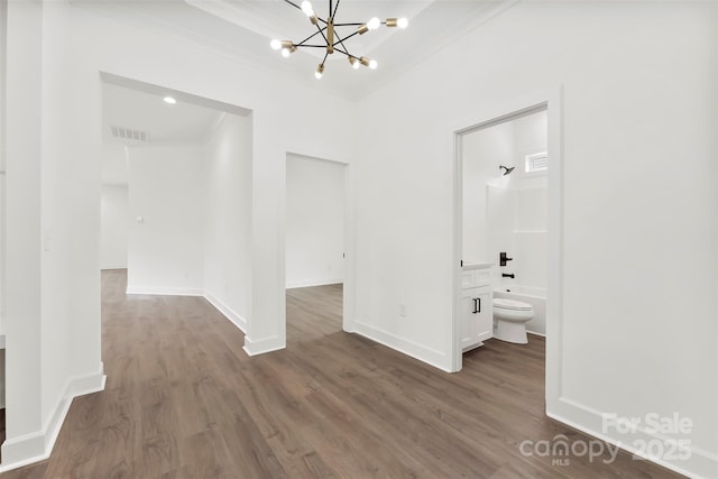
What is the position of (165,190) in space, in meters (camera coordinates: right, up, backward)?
(-3.92, 1.00, -5.77)

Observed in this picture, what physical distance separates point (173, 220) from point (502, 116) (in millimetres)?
6082

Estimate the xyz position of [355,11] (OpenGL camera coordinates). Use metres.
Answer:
(-0.03, 2.01, -2.51)

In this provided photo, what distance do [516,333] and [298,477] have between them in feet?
9.28

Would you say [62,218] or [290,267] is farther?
[290,267]

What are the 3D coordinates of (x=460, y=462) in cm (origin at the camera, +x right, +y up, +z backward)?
(54, -119, -152)

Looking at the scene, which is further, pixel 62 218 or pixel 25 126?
pixel 62 218

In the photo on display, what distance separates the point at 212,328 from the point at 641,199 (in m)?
4.33

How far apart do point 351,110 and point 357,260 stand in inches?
77.3

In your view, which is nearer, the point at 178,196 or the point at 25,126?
the point at 25,126

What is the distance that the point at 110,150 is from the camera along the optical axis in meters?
6.25

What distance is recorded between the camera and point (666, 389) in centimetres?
150

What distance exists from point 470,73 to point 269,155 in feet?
6.74

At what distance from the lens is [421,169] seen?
2.84 metres

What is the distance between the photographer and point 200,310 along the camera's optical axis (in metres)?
4.57

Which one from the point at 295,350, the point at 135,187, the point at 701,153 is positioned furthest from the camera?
the point at 135,187

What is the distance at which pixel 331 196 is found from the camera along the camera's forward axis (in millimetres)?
7477

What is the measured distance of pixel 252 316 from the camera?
2916 mm

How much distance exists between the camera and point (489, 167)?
4.07 metres

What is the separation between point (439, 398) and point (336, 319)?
90.9 inches

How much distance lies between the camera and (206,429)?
180cm

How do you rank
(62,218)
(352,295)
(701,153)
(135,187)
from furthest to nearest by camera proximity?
(135,187)
(352,295)
(62,218)
(701,153)

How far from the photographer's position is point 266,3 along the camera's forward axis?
2414mm
